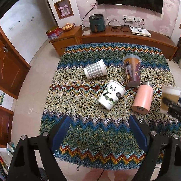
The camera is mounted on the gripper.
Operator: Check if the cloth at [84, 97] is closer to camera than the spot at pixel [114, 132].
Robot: No.
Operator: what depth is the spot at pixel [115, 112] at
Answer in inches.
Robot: Roughly 11.7 inches.
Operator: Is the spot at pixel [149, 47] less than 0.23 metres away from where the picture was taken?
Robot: No.
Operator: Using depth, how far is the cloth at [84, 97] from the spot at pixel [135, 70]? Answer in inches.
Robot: Roughly 9.0 inches.
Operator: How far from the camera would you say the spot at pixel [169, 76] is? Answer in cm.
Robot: Roughly 29.8 centimetres.
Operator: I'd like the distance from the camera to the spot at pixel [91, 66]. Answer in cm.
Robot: Roughly 33.6 centimetres.
